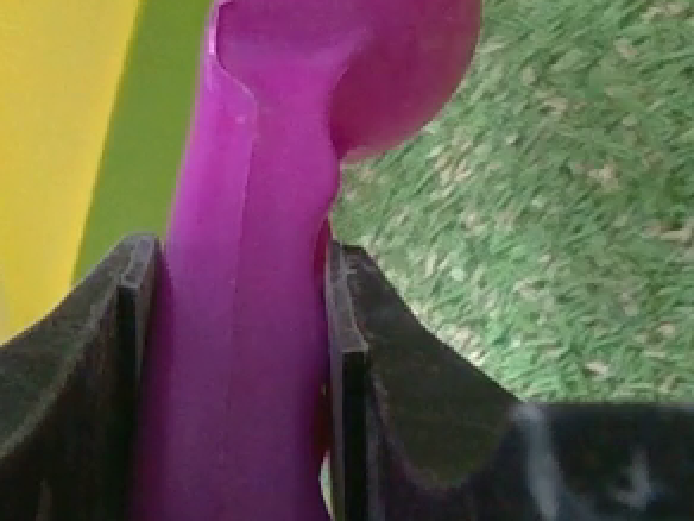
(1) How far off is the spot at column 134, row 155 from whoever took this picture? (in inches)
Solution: Close to 13.1 in.
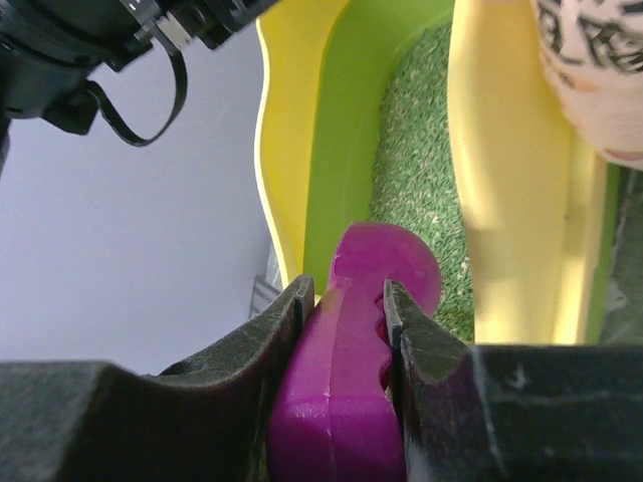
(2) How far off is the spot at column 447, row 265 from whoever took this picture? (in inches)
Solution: Close to 13.3 in.
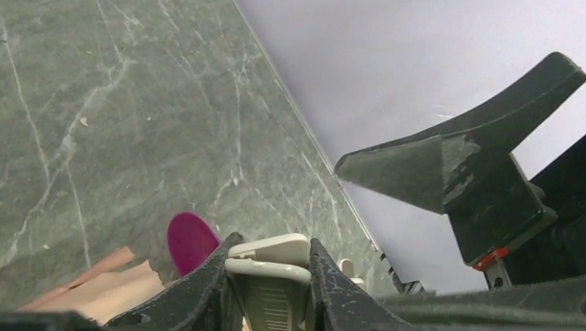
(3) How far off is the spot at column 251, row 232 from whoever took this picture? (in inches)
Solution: Close to 21.2 in.
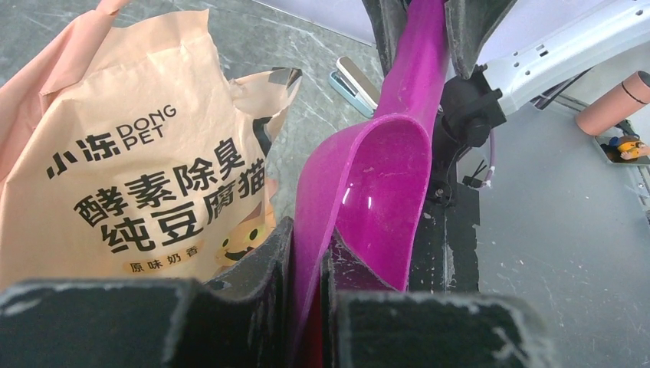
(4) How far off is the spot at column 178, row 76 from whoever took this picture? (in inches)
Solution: Close to 7.2 in.
